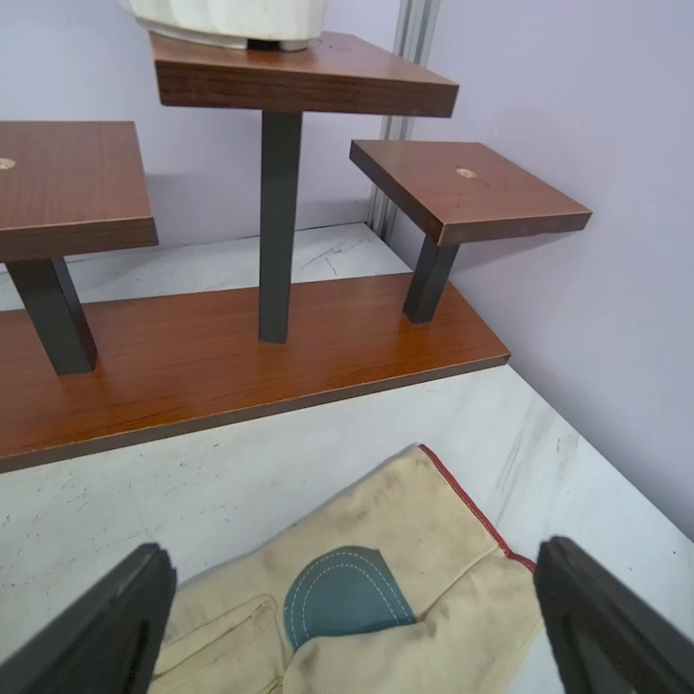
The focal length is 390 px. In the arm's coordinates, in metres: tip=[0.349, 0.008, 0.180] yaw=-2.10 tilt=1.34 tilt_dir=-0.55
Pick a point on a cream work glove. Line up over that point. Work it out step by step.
Cream work glove: pixel (379, 529)
Going straight down, the gripper lands: below the picture
Error right in the picture ≈ 0.038 m
Error up in the picture ≈ 0.089 m
Picture right, in the arm's axes = (cos(yaw), sin(yaw)) = (cos(-2.10), sin(-2.10)) = (-0.505, -0.863)
Picture up, in the arm's axes = (-sin(yaw), cos(yaw)) = (0.863, -0.505)
Move = error right × picture right + error up × picture up = 0.038 × (-0.505, -0.863) + 0.089 × (0.863, -0.505) = (0.058, -0.078) m
Target = tip + move = (0.349, 0.008) + (0.058, -0.078) = (0.407, -0.070) m
Distance to move = √(0.058² + (-0.078)²) = 0.097 m
Already lined up (within 0.02 m)? 0.097 ≥ 0.02, so no
